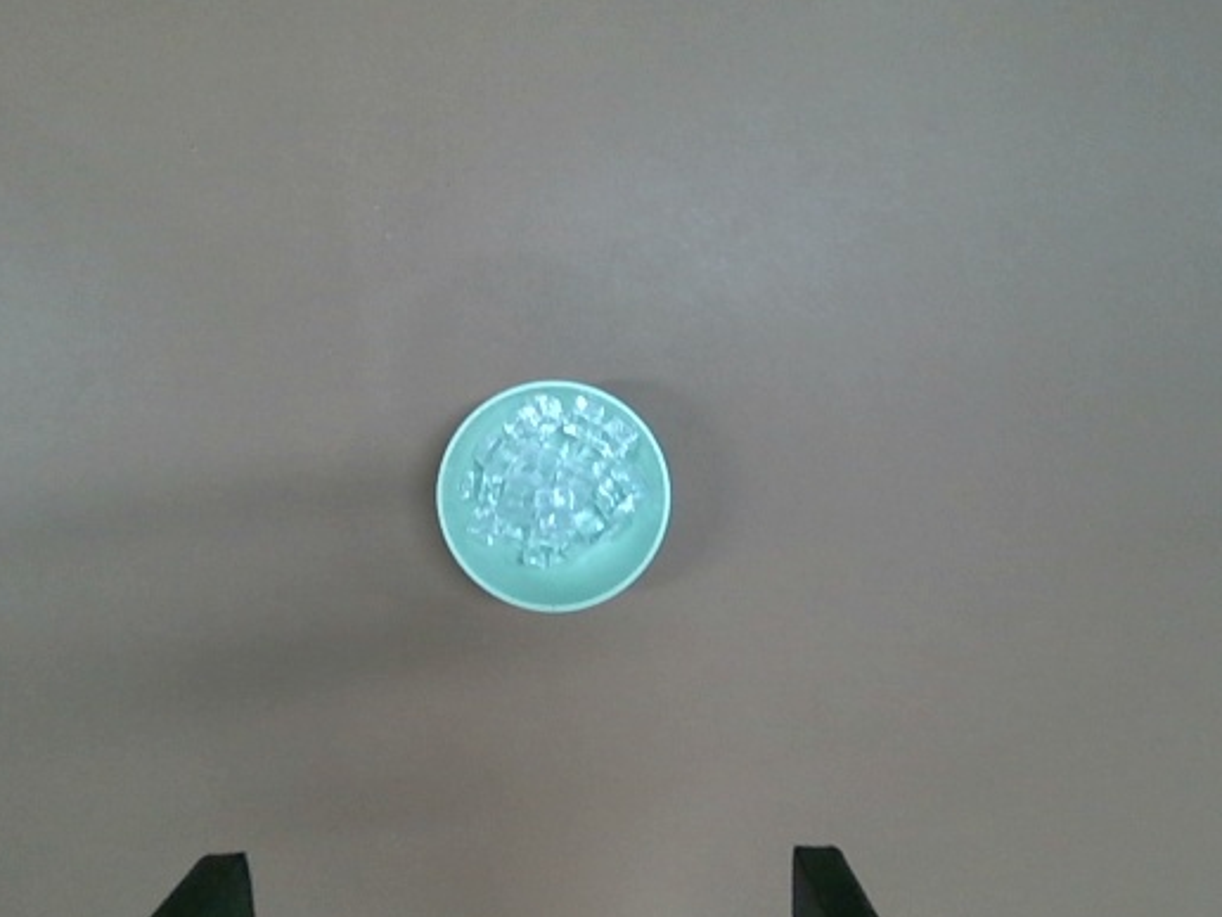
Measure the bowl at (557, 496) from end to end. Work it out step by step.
Real span: about 13.7 cm
Endpoints: (436, 497), (671, 497)
Span in pixels = 671 - 436 = 235 px
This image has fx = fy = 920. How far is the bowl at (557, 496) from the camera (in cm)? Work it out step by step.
Depth = focal length * real span / span in pixels = 920 * 13.7 / 235 = 53.6 cm
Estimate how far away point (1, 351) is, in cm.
55.9
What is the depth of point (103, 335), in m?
0.558
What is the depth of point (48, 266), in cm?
54.9
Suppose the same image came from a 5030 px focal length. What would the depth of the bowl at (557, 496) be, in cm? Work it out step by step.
Depth = focal length * real span / span in pixels = 5030 * 13.7 / 235 = 293.2 cm
